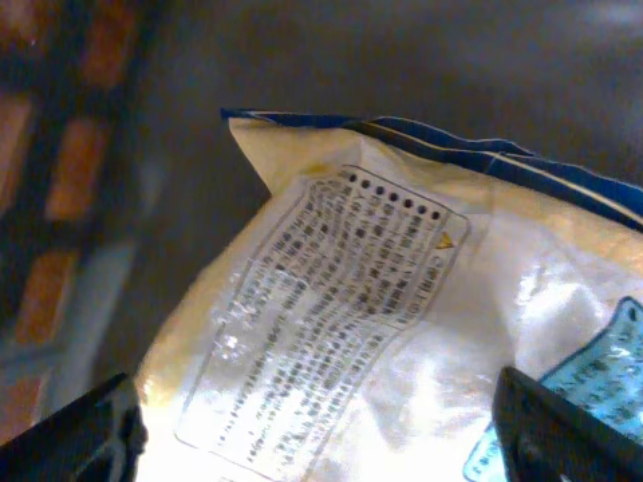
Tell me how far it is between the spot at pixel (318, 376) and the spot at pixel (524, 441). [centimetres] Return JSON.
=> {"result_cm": 4.0}
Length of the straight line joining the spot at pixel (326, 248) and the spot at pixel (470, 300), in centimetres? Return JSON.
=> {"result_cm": 3.3}
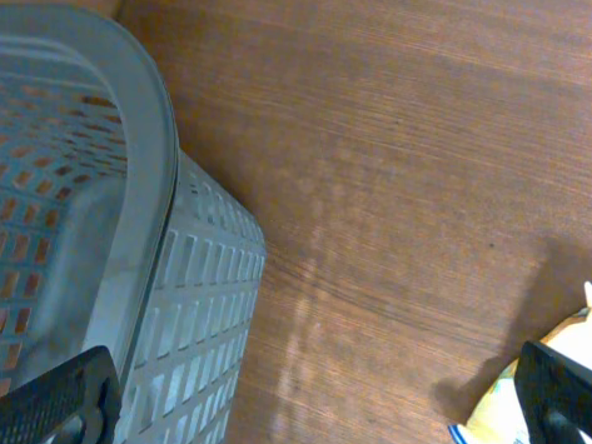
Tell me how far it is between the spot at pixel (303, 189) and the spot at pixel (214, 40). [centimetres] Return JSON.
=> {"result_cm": 21.3}
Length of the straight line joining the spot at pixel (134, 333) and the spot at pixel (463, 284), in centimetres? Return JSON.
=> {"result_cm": 31.9}
